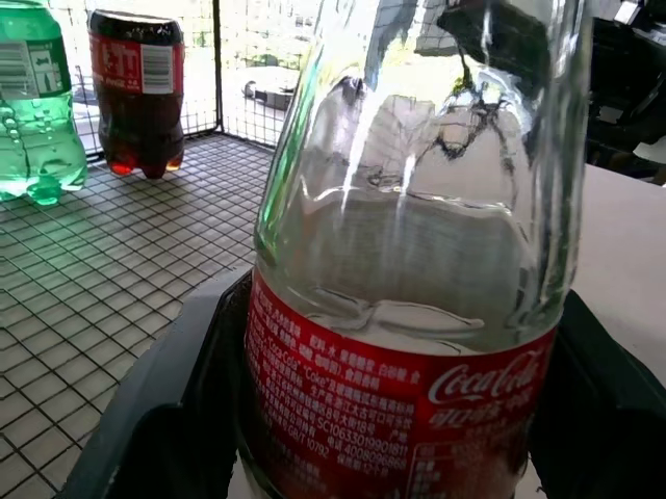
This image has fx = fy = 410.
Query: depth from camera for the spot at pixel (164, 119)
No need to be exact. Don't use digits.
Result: twelve inches
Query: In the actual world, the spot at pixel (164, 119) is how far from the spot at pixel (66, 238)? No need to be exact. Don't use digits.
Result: five inches
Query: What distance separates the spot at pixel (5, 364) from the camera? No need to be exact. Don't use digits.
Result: six inches
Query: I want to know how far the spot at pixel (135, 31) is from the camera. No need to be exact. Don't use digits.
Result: eleven inches
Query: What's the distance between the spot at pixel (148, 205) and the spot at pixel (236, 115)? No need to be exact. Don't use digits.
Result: eight inches
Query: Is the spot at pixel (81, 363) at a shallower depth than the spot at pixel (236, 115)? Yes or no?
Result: yes
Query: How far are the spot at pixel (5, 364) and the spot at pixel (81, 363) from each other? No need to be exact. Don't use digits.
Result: one inch
